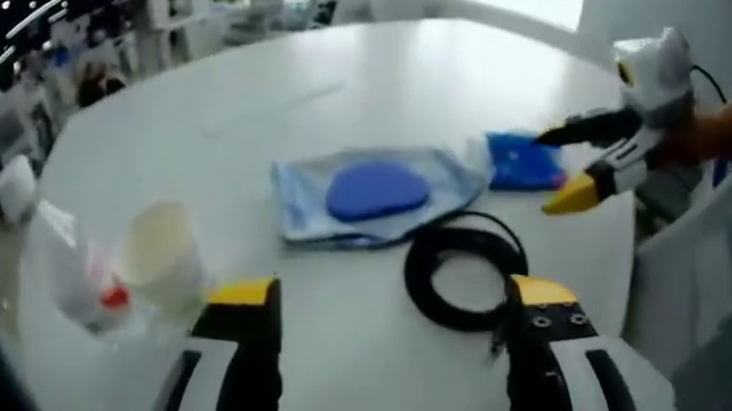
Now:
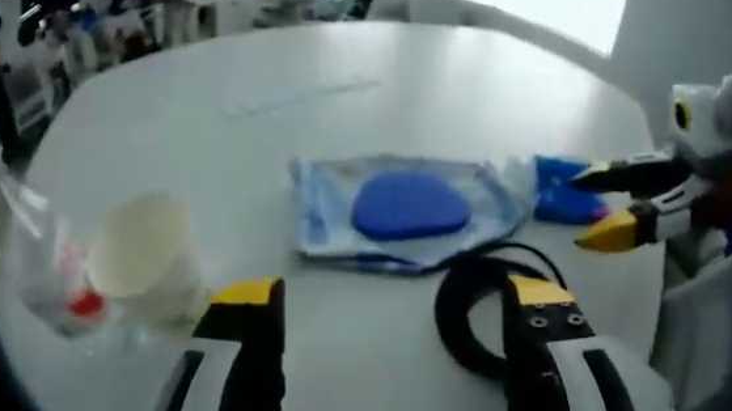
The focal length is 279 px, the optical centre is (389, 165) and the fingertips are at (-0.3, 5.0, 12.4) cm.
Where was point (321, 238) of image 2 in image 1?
[301, 224]
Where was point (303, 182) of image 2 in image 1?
[281, 181]
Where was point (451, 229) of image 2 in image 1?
[413, 206]
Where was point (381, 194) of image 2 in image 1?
[351, 183]
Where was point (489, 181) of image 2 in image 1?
[446, 161]
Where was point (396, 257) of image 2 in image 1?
[365, 234]
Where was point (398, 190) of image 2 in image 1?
[365, 178]
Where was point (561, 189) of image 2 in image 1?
[517, 161]
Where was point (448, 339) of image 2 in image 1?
[416, 299]
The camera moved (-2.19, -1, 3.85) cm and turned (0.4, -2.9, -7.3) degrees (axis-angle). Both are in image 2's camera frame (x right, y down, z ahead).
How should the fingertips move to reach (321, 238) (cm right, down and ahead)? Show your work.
Same point in image 1: (301, 224)
Lens distortion: small
With the camera's turn undone = (301, 224) rotated by (-0.4, 2.9, 7.3) degrees = (309, 215)
Disparity in y = 215 - 238 = -23 px
Pixels from centre = 215 - 165 = 50 px
Depth = (focal length · move down - pixels from centre · move ahead) / disparity = (279 · (-1) - 50 · 3.85) / (-23) = (-279 - 192.5) / (-23) = -471.5 / (-23) = 20.5 cm
Right of the camera ≈ -5.2 cm
Down from the camera ≈ 5.6 cm
Offset = (right, down, depth) - fingertips = (-5.2, 5.6, 20.5) - (-0.3, 5.0, 12.4) = (-4.9, 0.6, 8.1) cm
Would the fingertips close on that exact spot? no
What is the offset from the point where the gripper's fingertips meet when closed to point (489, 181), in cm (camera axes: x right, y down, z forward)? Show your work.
Same point in image 1: (446, 161)
Lens distortion: too large to triangulate
Depth by eye ≈ 28.5 cm
Right of the camera ≈ 10.6 cm
Down from the camera ≈ 1.7 cm
Offset = (right, down, depth) - fingertips = (10.6, 1.7, 28.5) - (-0.3, 5.0, 12.4) = (10.9, -3.3, 16.1) cm
Would the fingertips close on that exact spot? no
